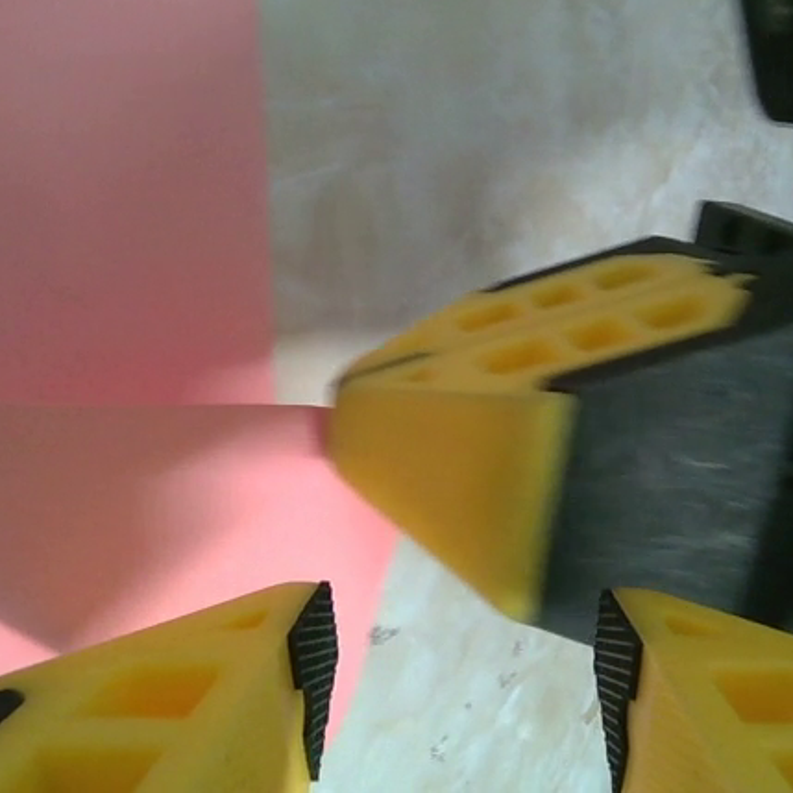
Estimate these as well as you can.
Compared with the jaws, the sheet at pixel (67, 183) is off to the left.
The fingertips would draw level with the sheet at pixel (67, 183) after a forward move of 3.5 cm.
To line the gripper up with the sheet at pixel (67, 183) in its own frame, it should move 5.8 cm left and 4.8 cm up.
